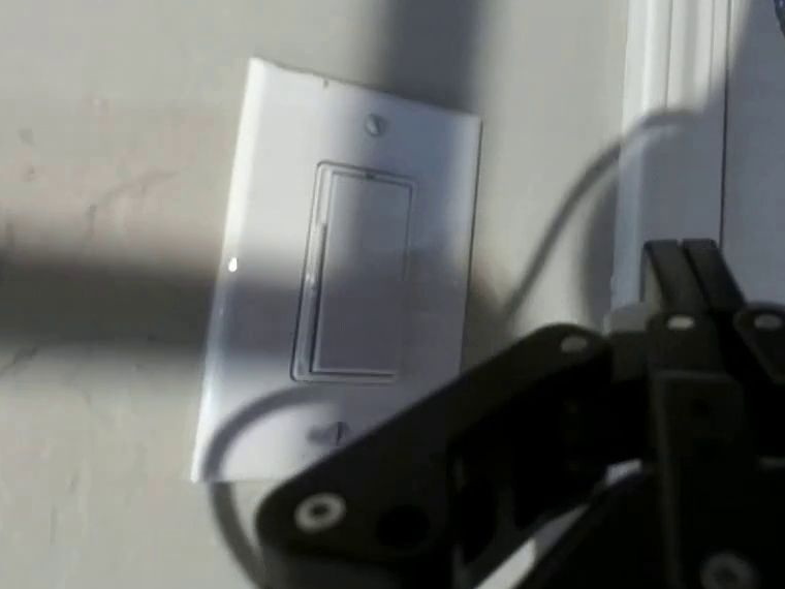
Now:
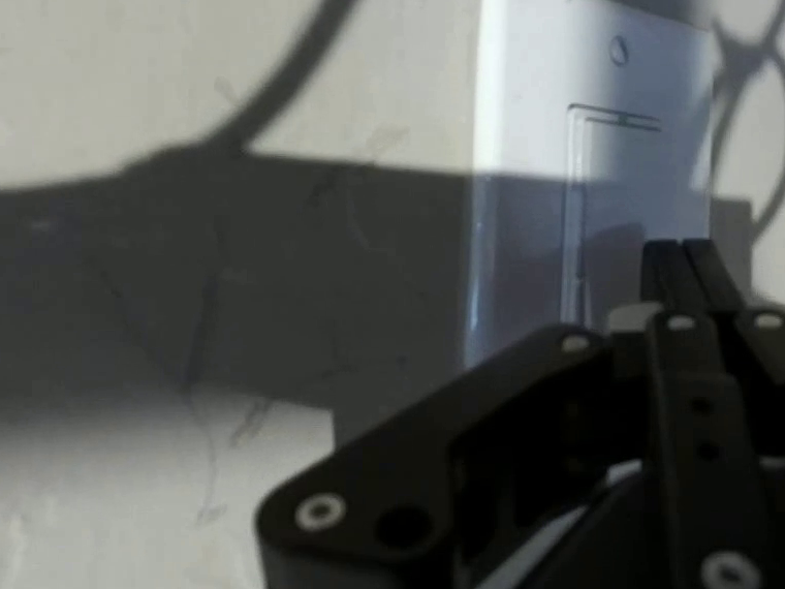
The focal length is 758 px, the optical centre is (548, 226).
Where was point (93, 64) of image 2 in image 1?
out of view
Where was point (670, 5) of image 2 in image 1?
[442, 96]
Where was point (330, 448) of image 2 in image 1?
[80, 391]
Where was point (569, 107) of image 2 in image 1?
[318, 164]
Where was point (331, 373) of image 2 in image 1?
[88, 337]
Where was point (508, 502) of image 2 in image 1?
on the gripper
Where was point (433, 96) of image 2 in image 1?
[198, 151]
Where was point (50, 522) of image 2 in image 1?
out of view
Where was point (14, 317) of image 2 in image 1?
out of view
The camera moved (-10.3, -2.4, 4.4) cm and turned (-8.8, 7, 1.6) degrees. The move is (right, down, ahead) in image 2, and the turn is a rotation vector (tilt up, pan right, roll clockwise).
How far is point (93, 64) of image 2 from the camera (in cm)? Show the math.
Same point in image 1: out of view, so can't triangulate
Depth ≈ 11.4 cm
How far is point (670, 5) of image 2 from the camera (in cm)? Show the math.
Same point in image 1: (442, 96)
Lens distortion: small
Without the rotation = (442, 96) rotated by (8.8, -7, -1.6) degrees = (333, -29)
Parallax in x = 333 - 670 = -337 px
Pixels from centre = 333 - 548 = -215 px
Depth = (focal length · move right - pixels from centre · move ahead) / parallax = (758 · (-10.3) - (-215) · 4.4) / (-337) = (-7807.4 - (-946)) / (-337) = -6861.4 / (-337) = 20.4 cm
